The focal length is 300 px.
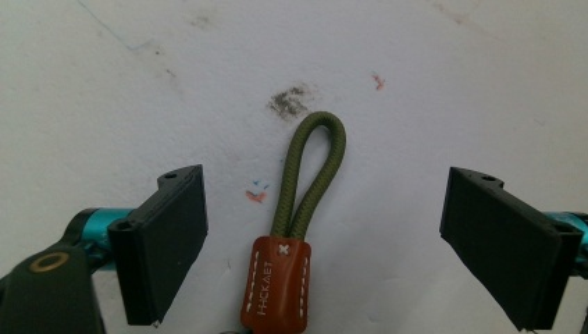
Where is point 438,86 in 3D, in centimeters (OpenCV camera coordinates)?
(8.8, -4.8, 18.2)

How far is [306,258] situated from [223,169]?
0.055m

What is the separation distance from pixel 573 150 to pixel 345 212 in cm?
15.1

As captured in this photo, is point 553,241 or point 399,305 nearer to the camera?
point 553,241

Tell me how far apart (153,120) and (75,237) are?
0.084 m

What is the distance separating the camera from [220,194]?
135 millimetres

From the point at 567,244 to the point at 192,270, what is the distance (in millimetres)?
116

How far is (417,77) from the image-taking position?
7.17 inches

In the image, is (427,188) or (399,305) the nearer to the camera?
(399,305)

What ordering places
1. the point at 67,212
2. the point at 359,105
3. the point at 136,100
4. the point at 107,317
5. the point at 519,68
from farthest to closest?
the point at 519,68
the point at 359,105
the point at 136,100
the point at 67,212
the point at 107,317

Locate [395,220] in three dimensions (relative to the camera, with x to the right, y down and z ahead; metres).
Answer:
(0.048, 0.025, 0.143)

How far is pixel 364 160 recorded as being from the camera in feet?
0.504

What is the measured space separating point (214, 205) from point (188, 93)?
60 millimetres

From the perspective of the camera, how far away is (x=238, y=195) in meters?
0.136

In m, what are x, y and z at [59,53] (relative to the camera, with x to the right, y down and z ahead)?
(-0.118, -0.057, 0.150)

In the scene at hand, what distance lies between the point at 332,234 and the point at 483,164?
96 millimetres

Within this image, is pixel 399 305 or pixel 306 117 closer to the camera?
pixel 399 305

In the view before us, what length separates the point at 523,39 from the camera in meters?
0.213

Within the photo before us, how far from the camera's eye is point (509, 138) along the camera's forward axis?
0.174 metres

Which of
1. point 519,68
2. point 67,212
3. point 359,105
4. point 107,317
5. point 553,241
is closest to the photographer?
point 553,241

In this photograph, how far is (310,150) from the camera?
0.151 meters

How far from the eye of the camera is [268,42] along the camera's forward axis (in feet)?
0.573

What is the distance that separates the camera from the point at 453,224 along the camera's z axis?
0.308ft
